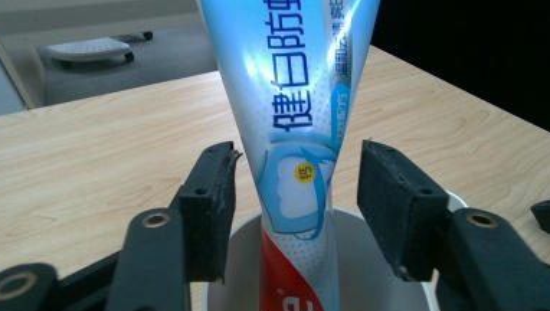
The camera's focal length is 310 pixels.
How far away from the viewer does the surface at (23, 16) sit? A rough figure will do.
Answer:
Approximately 108 centimeters.
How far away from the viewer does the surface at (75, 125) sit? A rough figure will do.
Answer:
Approximately 33 centimeters.
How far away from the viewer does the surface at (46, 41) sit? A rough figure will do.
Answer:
Approximately 116 centimeters.
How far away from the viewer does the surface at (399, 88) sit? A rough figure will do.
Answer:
Approximately 41 centimeters.
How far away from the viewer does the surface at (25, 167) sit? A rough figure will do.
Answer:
Approximately 28 centimeters.
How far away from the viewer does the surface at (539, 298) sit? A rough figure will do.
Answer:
Approximately 5 centimeters.
